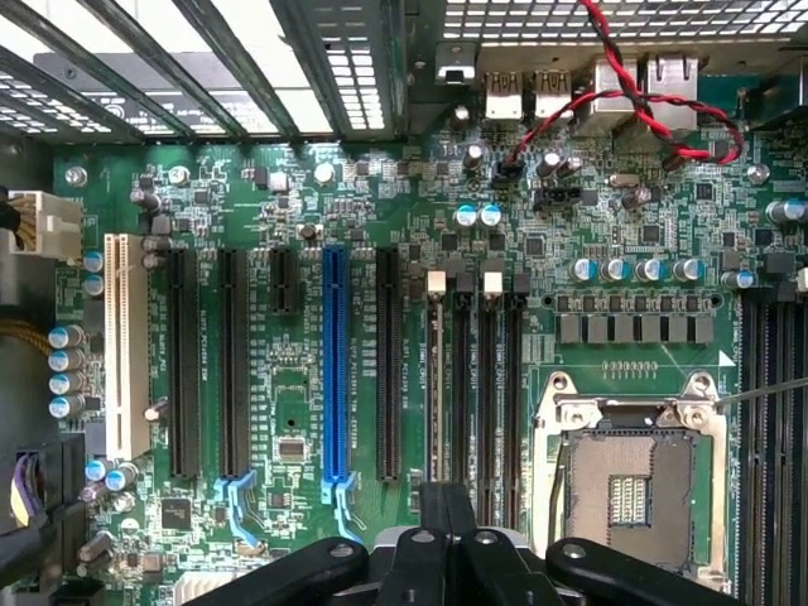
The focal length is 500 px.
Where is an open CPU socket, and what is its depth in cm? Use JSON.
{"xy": [631, 486], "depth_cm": 19.6}
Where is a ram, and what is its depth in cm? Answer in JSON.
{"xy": [436, 379], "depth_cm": 18.7}
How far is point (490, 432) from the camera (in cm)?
19.7
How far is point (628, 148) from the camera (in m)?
0.189
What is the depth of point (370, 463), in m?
0.200
